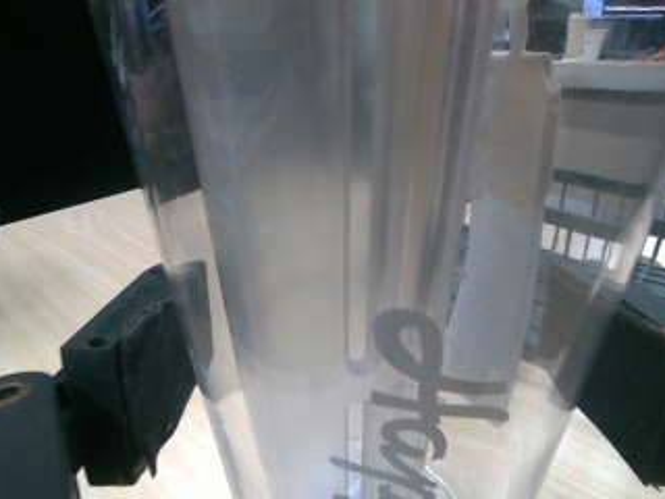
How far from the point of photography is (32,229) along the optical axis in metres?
0.49

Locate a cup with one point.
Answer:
(294, 248)

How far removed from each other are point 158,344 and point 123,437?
0.01 meters

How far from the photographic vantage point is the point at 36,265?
413 mm

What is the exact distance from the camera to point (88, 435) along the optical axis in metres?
0.07

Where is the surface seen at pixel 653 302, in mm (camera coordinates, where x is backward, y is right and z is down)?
(-74, 53, 9)

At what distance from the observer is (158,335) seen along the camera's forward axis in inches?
2.94

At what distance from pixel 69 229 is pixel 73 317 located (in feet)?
0.61

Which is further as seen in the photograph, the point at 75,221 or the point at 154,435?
the point at 75,221

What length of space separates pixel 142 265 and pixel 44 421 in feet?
1.23

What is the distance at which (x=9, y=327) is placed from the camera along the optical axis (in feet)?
1.08

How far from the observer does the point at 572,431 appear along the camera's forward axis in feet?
0.76

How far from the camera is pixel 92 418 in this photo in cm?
6.6

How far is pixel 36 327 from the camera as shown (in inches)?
12.92

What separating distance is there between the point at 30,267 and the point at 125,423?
422mm

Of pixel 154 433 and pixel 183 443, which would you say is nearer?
pixel 154 433

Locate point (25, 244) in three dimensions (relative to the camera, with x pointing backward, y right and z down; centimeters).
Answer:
(-45.5, -31.0, -0.5)

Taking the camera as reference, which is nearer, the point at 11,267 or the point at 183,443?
the point at 183,443
